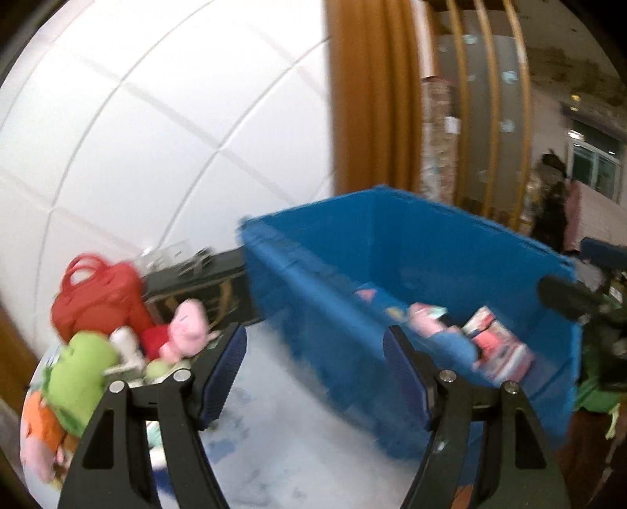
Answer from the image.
The blue bin at 392,282 appears at a camera distance of 67.4 centimetres.
The plush toys at 184,333 have a depth from the camera of 42.7 centimetres.
The photo places point 148,157 at a depth of 53.6 centimetres.
As for point 228,425 and point 404,166, the farther away is point 404,166.
The camera is separated from point 224,101 by 58.9 centimetres.
The range offset of point 360,100 beyond point 196,334 is 30.4 centimetres.
The depth of point 370,100 is 74.2 centimetres.
